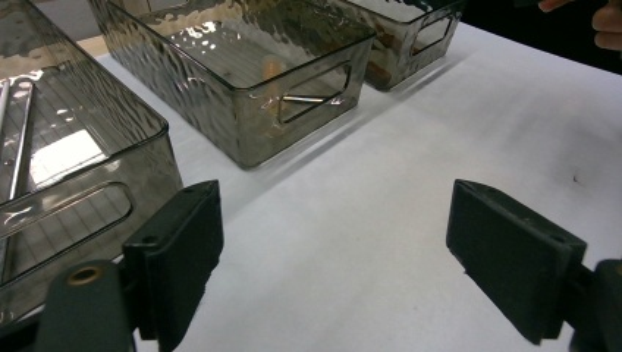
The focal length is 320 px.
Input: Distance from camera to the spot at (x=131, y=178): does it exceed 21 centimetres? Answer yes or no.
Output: No
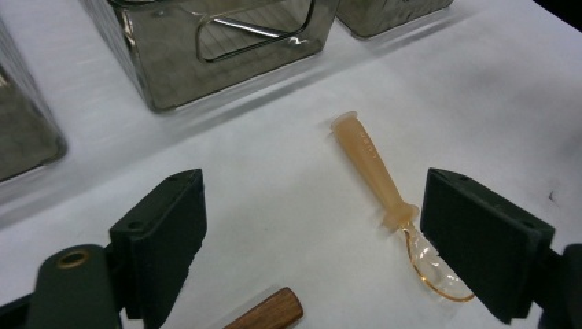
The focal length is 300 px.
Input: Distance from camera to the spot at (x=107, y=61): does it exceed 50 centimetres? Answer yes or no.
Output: No
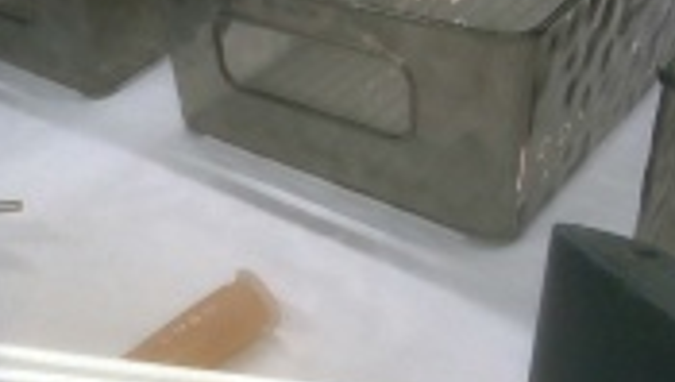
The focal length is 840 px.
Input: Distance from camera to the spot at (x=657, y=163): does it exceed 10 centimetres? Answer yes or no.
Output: Yes
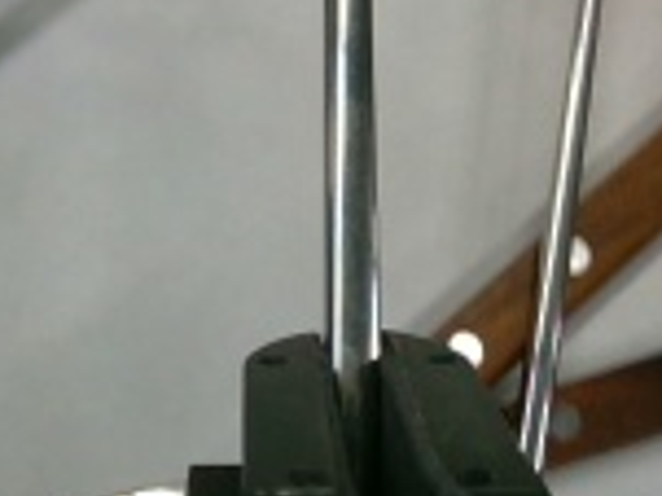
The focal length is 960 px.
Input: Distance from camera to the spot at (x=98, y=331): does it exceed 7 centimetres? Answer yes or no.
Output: Yes
